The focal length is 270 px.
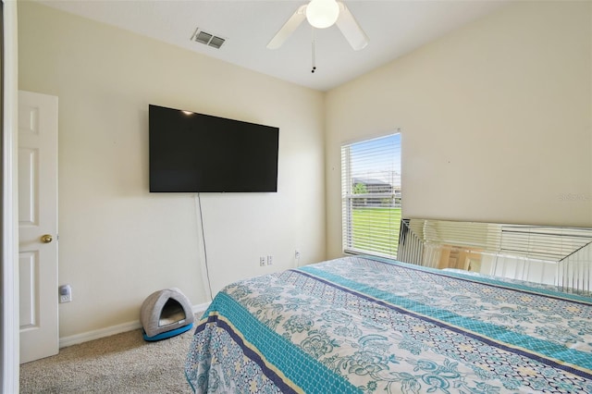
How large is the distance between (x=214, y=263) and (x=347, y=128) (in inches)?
91.3

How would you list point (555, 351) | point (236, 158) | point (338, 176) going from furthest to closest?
1. point (338, 176)
2. point (236, 158)
3. point (555, 351)

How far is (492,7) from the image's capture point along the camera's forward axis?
7.09 ft

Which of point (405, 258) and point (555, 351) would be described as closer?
point (555, 351)

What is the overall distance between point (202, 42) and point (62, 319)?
2.72 m

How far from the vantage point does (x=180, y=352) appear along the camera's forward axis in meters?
2.05

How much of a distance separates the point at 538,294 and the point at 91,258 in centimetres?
312

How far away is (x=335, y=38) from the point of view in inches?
99.8

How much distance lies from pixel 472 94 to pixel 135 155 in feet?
10.1

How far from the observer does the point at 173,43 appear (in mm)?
2631

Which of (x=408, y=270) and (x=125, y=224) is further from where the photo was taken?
(x=125, y=224)

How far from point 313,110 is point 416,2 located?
180 centimetres

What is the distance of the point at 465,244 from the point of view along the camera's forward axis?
7.50 ft

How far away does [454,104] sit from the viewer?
96.9 inches

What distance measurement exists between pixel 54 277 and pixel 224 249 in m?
1.39

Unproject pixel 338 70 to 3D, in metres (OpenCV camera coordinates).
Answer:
(0.50, -1.50, 3.18)

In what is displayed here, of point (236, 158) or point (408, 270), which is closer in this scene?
point (408, 270)

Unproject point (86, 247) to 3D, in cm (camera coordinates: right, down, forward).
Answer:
(-176, 42, 225)

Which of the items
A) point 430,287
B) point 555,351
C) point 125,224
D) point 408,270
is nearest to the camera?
point 555,351

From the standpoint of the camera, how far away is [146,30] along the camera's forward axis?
245cm

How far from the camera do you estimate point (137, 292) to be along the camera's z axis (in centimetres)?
247

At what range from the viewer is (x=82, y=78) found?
2.25 meters

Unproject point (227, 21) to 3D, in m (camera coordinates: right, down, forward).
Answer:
(-0.59, -1.51, 2.30)
